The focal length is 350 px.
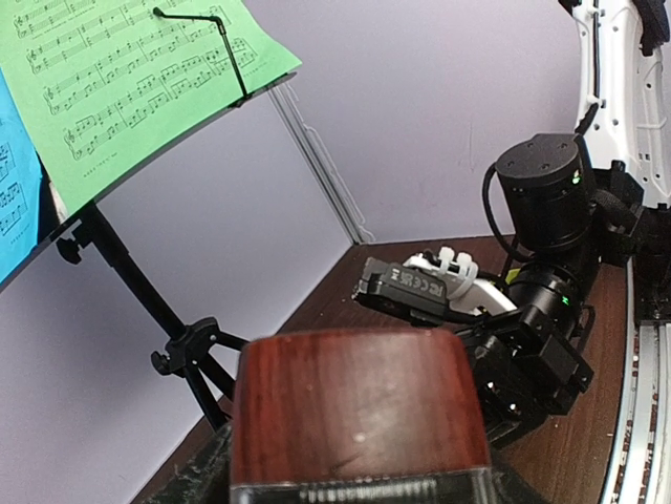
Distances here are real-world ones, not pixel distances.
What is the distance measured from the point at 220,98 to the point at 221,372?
25.3 cm

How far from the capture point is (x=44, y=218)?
0.18 m

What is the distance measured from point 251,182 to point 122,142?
2.059ft

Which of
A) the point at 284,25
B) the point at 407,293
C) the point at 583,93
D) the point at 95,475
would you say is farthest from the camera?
the point at 284,25

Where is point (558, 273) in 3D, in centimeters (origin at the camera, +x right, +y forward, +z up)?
(14.4, 20.8, -0.7)

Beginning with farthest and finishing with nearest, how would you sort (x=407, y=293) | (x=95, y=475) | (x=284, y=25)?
(x=284, y=25)
(x=95, y=475)
(x=407, y=293)

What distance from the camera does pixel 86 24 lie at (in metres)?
0.19

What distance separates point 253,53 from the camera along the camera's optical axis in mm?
248

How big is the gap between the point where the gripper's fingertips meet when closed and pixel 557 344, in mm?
129

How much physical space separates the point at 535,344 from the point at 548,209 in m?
0.08

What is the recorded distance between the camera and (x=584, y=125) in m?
0.23

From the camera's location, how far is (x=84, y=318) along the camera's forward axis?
53.6cm

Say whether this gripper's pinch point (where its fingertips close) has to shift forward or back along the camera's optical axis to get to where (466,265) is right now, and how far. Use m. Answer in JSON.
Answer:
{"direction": "forward", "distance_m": 0.096}

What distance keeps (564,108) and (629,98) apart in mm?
387

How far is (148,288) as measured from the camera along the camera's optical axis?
0.919ft

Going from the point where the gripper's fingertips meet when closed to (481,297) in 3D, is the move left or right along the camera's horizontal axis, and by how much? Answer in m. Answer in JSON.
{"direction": "right", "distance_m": 0.078}

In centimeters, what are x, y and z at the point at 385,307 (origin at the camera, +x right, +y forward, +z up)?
(2.3, 20.0, -2.5)

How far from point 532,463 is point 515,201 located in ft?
1.01

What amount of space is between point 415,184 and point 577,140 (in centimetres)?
67.2

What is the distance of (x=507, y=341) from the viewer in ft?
0.58

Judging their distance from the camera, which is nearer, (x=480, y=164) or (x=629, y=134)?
(x=629, y=134)

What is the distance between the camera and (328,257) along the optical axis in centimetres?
98.0

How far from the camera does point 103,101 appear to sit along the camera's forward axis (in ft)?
0.66

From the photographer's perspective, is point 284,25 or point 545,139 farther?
point 284,25

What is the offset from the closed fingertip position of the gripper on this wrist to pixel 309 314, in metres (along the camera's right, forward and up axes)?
(-0.082, 0.726, -0.068)

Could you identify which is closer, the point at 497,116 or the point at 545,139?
the point at 545,139

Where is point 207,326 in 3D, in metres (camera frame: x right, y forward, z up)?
(-0.129, 0.310, -0.059)
